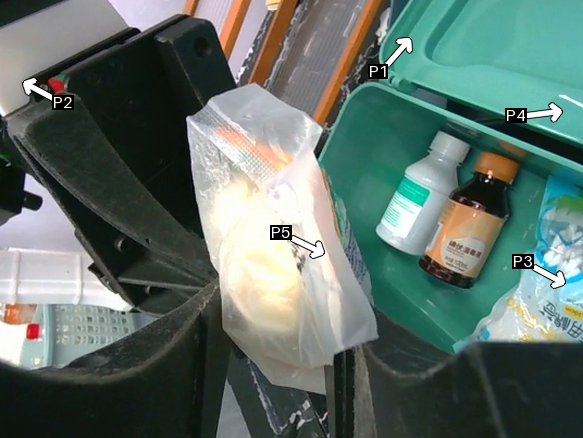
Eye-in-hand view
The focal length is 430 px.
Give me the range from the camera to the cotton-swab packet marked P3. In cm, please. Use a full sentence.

The camera's distance to the cotton-swab packet marked P3 comes out to 26 cm.

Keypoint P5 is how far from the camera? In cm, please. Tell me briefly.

Keypoint P5 is at a depth of 9 cm.

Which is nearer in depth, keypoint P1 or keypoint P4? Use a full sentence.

Of keypoint P1 and keypoint P4, the shallower in depth is keypoint P4.

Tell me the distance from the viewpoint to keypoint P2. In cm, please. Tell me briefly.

Keypoint P2 sits 15 cm from the camera.

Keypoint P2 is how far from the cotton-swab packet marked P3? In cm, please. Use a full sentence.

Going straight from the cotton-swab packet marked P3 to keypoint P2 covers 30 cm.

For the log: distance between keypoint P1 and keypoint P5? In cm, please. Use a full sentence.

Keypoint P5 lies at a distance from keypoint P1 of about 26 cm.

